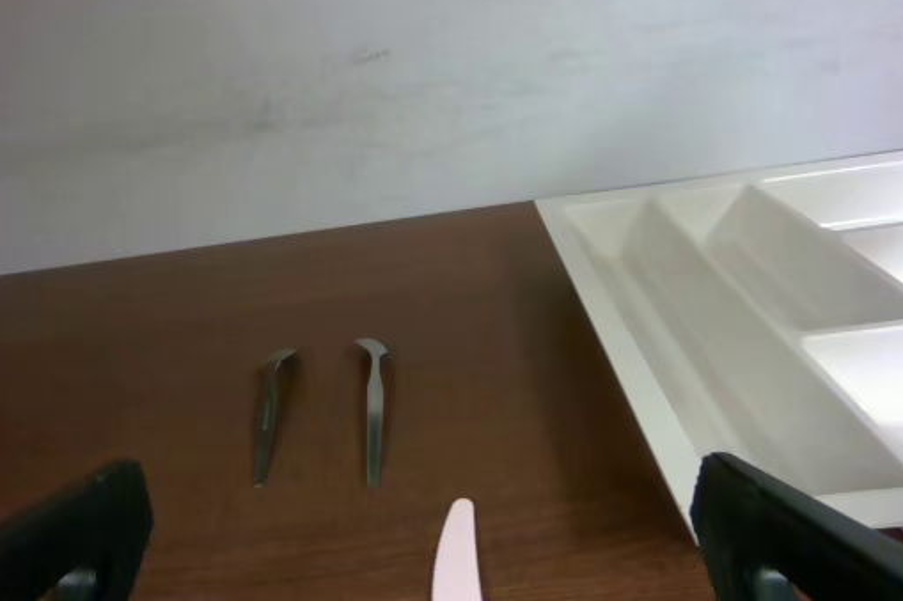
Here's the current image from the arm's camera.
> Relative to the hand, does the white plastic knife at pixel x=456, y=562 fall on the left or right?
right
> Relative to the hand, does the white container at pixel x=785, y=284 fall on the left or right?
right
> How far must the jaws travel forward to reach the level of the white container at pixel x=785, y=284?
11.7 inches
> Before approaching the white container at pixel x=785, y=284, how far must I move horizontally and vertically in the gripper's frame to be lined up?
10.1 inches right, 4.3 inches down
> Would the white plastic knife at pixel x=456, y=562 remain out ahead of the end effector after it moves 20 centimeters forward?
no
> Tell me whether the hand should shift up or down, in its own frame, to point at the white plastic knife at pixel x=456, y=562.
down
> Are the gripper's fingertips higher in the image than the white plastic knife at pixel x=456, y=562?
yes
